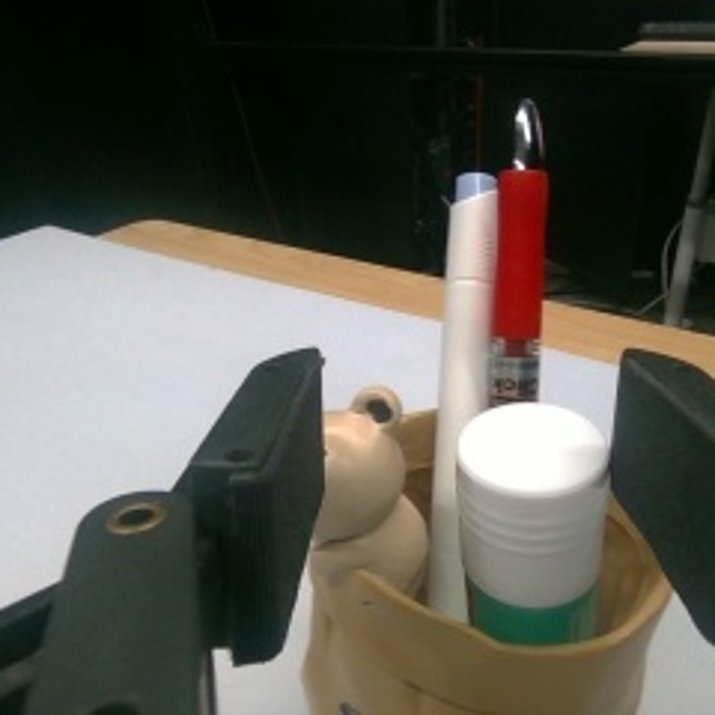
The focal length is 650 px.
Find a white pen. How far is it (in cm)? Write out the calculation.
Location: (466, 358)
Edges: (440, 395), (487, 398)
Apparent span = √((487 − 440)² + (398 − 395)²) = 47 px
Physical span ≈ 1.1 cm
Depth = focal length × physical span ÷ apparent span = 650 × 1.1 ÷ 47 = 15.2 cm
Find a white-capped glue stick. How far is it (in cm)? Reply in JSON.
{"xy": [531, 513], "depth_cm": 9.0}
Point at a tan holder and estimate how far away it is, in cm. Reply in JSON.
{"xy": [484, 642], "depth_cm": 10.9}
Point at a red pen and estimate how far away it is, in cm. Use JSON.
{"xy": [519, 284], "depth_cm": 14.5}
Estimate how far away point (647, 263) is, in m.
1.749
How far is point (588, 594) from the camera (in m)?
0.098
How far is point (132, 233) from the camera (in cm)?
59.6
